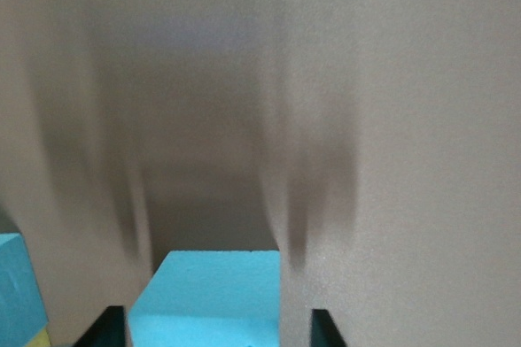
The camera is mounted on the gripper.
how far forward must the claw go to be level with the light blue block at x=0, y=314
Tell me briefly.
Approximately 9mm.

left or right to line up w/ the light blue block at x=0, y=314? Tell me briefly.
left

What vertical offset, in the gripper frame, lies between the light blue block at x=0, y=314 and the gripper's approach axis? Answer in a sentence.
It's 3mm up.

